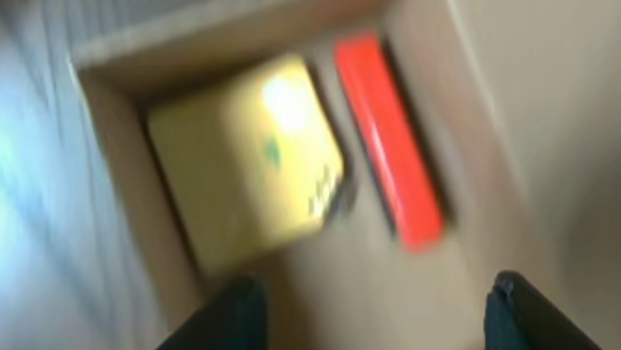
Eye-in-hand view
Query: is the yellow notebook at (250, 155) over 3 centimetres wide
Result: yes
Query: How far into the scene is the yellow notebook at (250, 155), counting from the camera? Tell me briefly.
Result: The depth is 29.2 centimetres.
